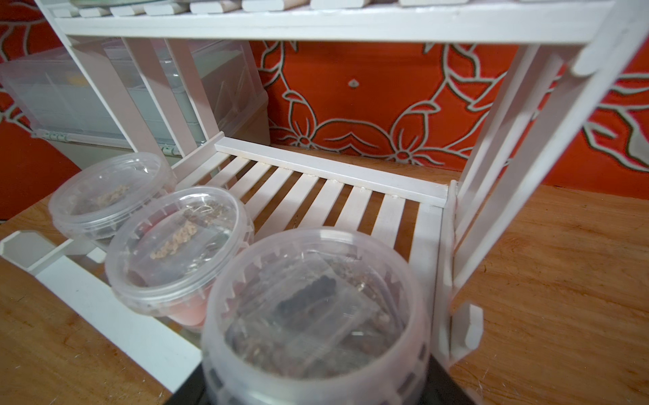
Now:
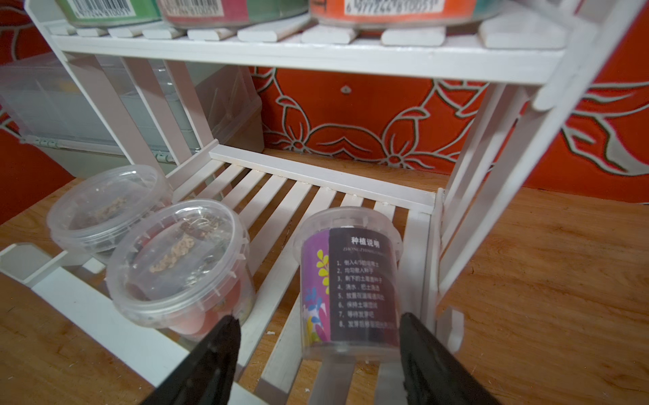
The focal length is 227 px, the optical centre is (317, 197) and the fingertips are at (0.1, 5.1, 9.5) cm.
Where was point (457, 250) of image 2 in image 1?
[473, 244]
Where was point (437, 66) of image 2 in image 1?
[463, 28]
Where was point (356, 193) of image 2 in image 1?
[364, 186]
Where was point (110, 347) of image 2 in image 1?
[113, 339]
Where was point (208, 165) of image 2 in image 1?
[214, 158]
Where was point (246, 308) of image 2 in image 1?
[251, 299]
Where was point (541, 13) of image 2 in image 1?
out of view
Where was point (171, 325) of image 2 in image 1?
[171, 314]
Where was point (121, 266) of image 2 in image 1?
[121, 252]
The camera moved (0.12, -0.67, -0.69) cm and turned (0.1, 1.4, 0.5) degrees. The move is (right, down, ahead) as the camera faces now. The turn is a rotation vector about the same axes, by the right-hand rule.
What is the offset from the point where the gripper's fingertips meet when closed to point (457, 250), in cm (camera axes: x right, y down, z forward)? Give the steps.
In image 1: (473, 244)
Lens distortion: small, but non-square pixels can throw off triangulation
Depth ≈ 13.2 cm
Right of the camera ≈ 8.2 cm
Down from the camera ≈ 2.9 cm
From the fingertips = (right, down, depth) - fingertips = (8.2, 2.9, 13.2) - (0.1, 5.1, 9.5) = (8.1, -2.2, 3.7) cm
Would the fingertips close on that exact spot? no
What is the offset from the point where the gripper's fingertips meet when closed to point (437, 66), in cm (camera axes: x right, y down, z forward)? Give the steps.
In image 1: (463, 28)
Lens distortion: small
With the camera's turn undone = (463, 28) rotated by (-0.1, -1.4, -0.5) degrees = (454, 30)
Disparity in y = 30 - 66 = -36 px
Pixels from centre = 30 - 197 = -167 px
Depth = (focal length × move down - pixels from centre × move ahead) / disparity = (227 × (-0.67) - (-167) × (-0.69)) / (-36) = (-152.09 - 115.23) / (-36) = -267.32 / (-36) = 7.4 cm
Right of the camera ≈ 3.9 cm
Down from the camera ≈ -4.0 cm
From the fingertips = (right, down, depth) - fingertips = (3.9, -4.0, 7.4) - (0.1, 5.1, 9.5) = (3.8, -9.1, -2.1) cm
Would the fingertips close on that exact spot? no
